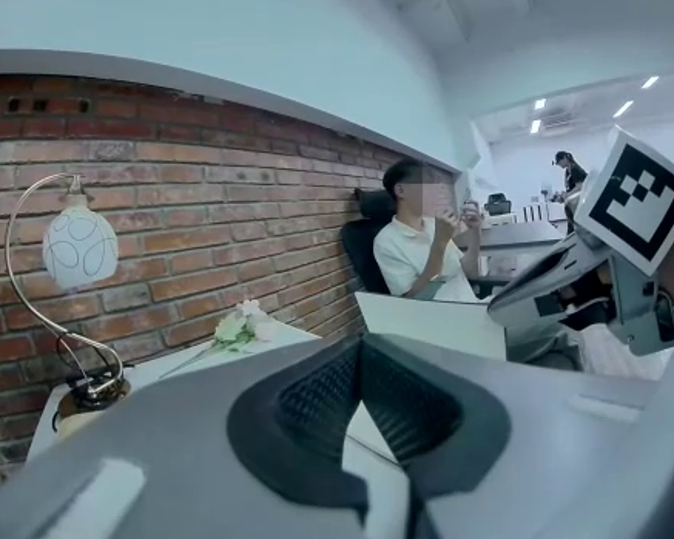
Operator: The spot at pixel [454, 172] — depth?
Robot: 2.32 metres
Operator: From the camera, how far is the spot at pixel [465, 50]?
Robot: 1.88 metres
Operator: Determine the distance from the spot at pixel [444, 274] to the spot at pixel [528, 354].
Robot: 0.42 metres
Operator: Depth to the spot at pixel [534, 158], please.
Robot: 3.68 metres
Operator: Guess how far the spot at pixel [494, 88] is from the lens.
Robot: 1.87 metres
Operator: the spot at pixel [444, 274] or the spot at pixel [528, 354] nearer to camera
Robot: the spot at pixel [528, 354]
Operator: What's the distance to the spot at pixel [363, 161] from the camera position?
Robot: 1.13 metres
